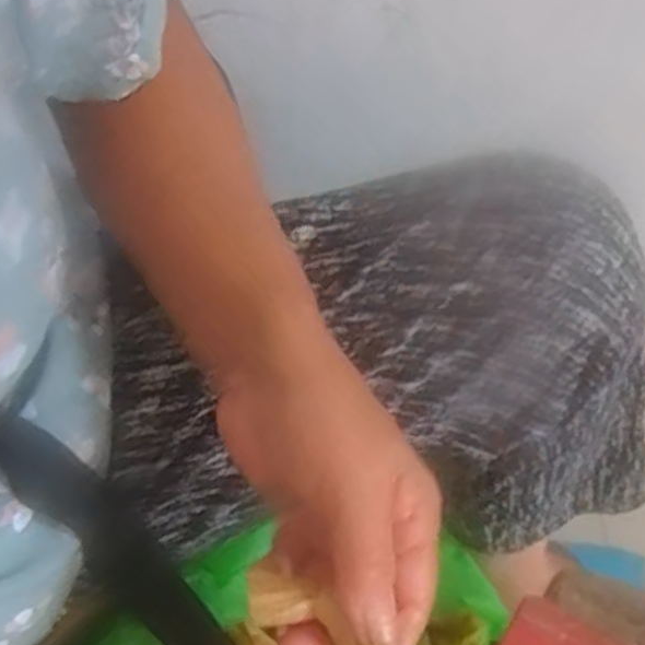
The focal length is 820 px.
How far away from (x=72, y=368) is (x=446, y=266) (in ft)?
0.574

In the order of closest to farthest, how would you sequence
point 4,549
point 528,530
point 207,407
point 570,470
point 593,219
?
point 4,549 → point 593,219 → point 207,407 → point 570,470 → point 528,530

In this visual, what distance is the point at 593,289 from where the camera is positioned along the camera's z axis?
365 millimetres

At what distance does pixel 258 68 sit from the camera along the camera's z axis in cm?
53.0

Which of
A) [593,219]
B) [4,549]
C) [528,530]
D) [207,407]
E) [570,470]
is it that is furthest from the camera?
[528,530]

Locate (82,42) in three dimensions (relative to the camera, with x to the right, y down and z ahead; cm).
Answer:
(-9.3, -10.8, 32.2)

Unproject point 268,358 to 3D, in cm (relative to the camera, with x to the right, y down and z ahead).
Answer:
(-2.0, 1.4, 31.2)

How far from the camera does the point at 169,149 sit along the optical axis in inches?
14.31

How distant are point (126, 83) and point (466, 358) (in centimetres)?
19.1

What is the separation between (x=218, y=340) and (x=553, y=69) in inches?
15.33

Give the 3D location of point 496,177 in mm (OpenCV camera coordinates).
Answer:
(79, -66, 373)

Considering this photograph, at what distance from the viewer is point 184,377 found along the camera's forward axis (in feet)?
1.327

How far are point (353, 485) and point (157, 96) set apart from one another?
0.638 ft

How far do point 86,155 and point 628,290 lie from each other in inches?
10.25

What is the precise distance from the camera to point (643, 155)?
627 millimetres

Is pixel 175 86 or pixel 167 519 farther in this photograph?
pixel 167 519

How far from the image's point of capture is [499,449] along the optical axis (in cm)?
40.7

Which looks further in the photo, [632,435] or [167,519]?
[632,435]

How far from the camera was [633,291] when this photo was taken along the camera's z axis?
0.381 metres

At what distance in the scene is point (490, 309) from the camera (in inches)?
14.35

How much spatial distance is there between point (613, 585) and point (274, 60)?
37.3cm

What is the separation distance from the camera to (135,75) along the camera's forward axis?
1.134 feet

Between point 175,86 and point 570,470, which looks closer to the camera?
point 175,86
